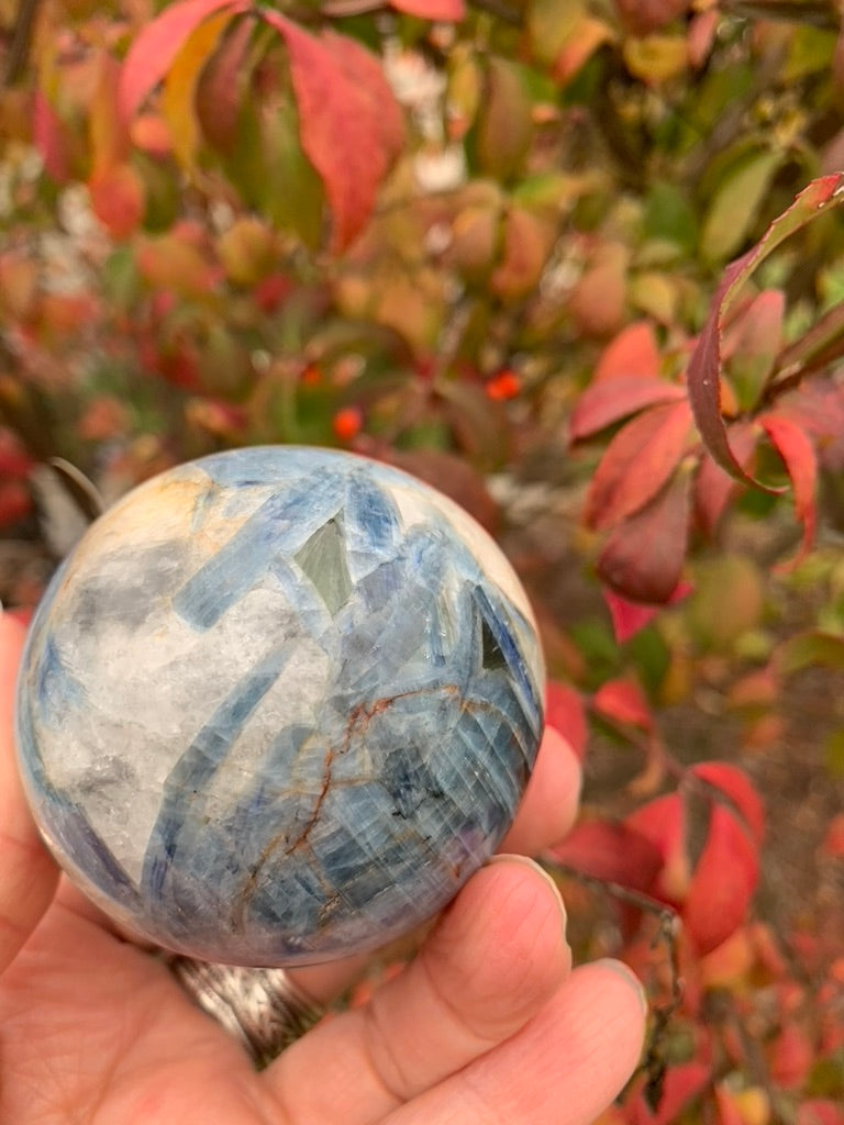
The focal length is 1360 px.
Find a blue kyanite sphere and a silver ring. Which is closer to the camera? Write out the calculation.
Blue kyanite sphere: at (278, 708), depth ~ 13.9 cm
Silver ring: at (250, 1003), depth ~ 18.9 cm
Compare the depths: 13.9 < 18.9
Closer: blue kyanite sphere
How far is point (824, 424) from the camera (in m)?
0.16
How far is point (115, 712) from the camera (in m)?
0.14
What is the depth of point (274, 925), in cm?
14.4
